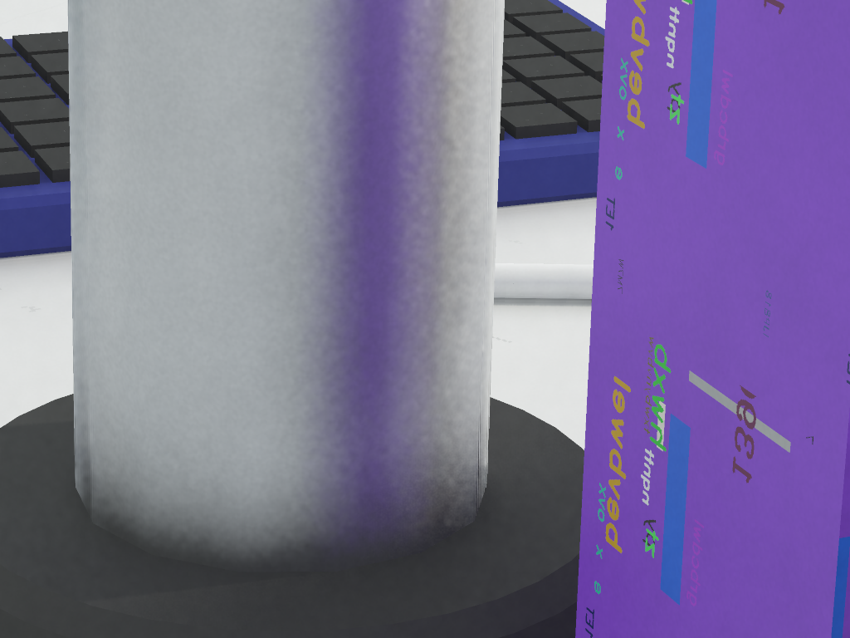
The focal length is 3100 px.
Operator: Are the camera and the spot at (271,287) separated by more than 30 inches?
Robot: No
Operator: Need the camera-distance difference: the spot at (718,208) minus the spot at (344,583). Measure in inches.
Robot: About -3.9 inches
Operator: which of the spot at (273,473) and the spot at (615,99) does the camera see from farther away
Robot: The spot at (273,473)
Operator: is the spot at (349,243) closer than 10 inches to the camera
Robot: No
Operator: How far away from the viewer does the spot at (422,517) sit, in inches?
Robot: About 18.6 inches
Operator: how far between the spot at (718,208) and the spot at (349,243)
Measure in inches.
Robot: About 3.8 inches
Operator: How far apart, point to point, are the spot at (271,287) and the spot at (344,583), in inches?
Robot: About 1.9 inches
